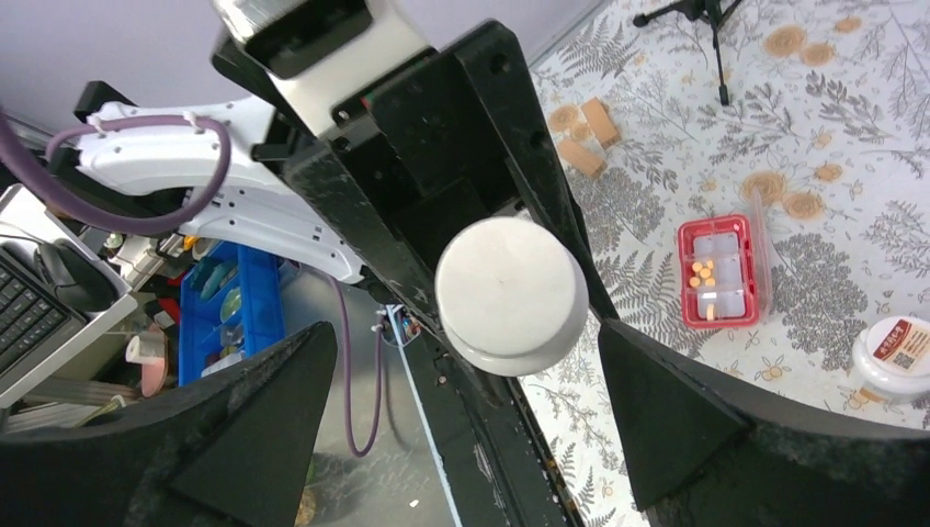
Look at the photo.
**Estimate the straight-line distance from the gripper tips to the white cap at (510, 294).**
24 mm

